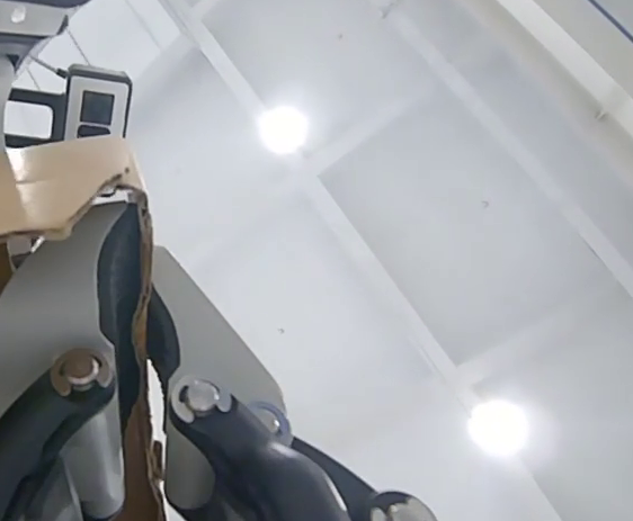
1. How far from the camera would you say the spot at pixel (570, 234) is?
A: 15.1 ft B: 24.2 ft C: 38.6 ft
B
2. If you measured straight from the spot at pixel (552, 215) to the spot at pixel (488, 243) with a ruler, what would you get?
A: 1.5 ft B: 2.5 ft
B
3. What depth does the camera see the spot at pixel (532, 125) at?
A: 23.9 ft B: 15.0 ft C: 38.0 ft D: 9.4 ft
A
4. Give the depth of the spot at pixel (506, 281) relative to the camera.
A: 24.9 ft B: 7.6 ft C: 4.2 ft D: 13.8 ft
A
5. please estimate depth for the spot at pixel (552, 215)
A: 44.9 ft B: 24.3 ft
B
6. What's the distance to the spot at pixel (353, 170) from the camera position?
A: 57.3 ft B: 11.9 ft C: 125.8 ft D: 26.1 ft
D
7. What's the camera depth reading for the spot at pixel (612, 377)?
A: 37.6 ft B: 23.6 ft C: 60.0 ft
B
